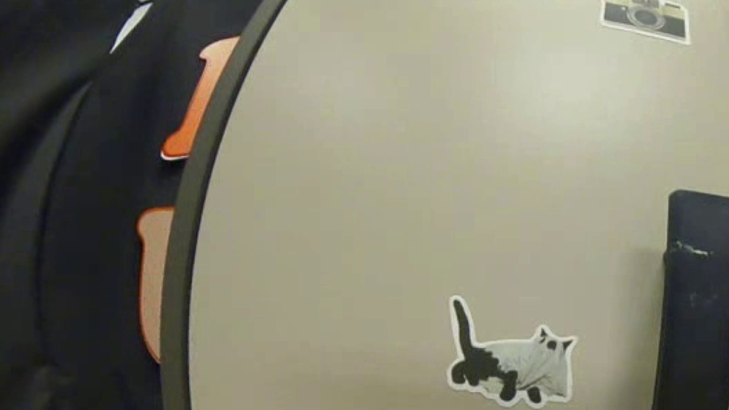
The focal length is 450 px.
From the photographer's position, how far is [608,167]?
0.179 meters

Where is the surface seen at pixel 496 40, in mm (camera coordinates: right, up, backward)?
(60, 100, -213)

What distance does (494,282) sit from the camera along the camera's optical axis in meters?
0.178

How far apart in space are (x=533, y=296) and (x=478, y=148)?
0.080m

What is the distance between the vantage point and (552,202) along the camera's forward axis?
18.1 centimetres

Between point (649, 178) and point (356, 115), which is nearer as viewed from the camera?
point (649, 178)

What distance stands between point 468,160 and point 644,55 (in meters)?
0.119

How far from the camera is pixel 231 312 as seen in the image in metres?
0.206

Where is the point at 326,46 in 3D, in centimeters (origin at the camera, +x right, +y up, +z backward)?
(-2.9, 10.0, -23.6)

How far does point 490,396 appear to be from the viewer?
6.49 inches

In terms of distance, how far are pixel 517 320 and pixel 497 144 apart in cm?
9.1

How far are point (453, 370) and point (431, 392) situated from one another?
0.049 feet

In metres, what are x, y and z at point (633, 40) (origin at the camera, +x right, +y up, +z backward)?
(0.131, 0.111, -0.196)

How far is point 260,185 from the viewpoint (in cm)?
21.9

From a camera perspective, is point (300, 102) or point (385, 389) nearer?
point (385, 389)

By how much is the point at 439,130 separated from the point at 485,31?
7.2 cm

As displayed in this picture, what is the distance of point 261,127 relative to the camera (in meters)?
0.229

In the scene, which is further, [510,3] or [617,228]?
[510,3]

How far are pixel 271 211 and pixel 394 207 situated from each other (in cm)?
6.1

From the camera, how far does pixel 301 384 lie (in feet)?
0.617

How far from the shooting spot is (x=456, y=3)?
0.227 metres
